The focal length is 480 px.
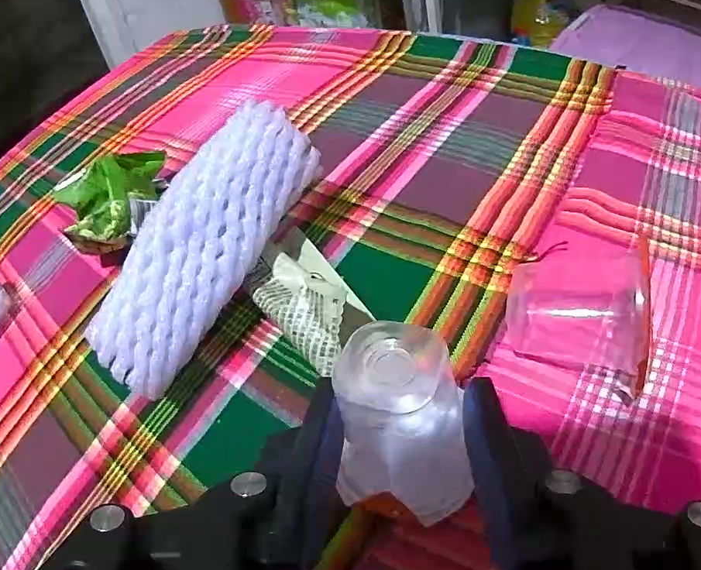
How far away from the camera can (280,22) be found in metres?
1.20

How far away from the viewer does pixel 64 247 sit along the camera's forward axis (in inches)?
9.54

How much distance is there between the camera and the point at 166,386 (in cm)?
15.0

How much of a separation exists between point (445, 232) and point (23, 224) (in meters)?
0.28

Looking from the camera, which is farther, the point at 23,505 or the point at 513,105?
the point at 513,105

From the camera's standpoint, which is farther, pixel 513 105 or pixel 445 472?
pixel 513 105

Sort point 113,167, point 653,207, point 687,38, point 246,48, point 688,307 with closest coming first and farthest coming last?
1. point 688,307
2. point 653,207
3. point 113,167
4. point 246,48
5. point 687,38

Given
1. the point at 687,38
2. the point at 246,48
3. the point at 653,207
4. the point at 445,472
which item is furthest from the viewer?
the point at 687,38

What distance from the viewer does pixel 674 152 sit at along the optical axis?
190mm

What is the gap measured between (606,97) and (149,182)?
252 mm

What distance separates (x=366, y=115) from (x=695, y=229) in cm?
18.2

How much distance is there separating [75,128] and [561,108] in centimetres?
39.1

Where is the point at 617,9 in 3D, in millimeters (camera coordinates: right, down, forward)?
(543, -579, 757)

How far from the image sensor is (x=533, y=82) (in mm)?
250

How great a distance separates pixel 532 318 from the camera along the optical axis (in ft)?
0.49

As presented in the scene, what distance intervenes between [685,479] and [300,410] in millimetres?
122

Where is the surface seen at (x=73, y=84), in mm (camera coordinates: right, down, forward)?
(-1641, -1132, 2251)

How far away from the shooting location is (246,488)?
79 mm

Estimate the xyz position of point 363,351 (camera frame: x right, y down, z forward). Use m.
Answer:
(0.003, 0.016, 0.117)

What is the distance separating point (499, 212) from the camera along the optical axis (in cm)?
18.7

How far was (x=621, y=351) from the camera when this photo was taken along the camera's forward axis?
135 mm

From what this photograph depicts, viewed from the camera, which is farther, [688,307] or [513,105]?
[513,105]

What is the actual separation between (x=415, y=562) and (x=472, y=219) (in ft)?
0.43
